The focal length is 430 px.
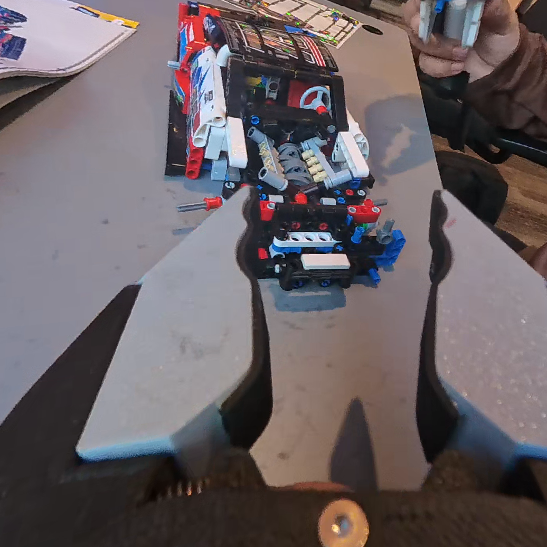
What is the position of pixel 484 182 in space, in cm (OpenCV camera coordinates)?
(48.5, -20.9, 87.5)

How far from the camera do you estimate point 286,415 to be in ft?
0.607

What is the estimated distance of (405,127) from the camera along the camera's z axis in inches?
15.65

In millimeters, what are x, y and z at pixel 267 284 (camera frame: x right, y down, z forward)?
(1, 4, 229)

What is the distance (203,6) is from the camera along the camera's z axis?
1.142ft

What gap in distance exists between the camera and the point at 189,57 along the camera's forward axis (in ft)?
1.003

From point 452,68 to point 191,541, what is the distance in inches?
16.68

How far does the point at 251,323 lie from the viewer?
0.280ft

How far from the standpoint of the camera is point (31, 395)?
8.0 cm

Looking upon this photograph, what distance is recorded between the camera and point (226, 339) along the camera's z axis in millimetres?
83

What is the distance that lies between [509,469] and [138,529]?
50 millimetres

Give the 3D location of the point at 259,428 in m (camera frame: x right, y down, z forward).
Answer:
(-0.001, 0.027, 0.082)

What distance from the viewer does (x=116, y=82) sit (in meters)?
0.333

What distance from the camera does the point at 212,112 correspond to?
0.810 feet
